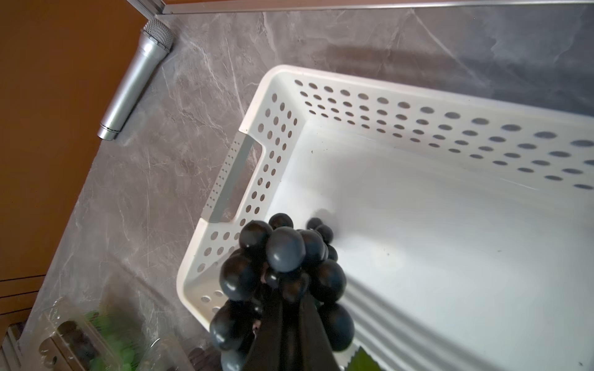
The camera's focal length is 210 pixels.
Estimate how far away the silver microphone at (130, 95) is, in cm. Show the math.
Real size ≈ 23.1 cm
Edges: (111, 140), (163, 23)
Apparent size = √((163 - 111)² + (140 - 23)²) = 128 px
Distance = focal length · real size / apparent size = 210 · 23.1 / 128 = 37.9 cm
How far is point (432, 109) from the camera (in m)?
0.146
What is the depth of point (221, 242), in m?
0.205
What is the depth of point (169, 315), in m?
0.285
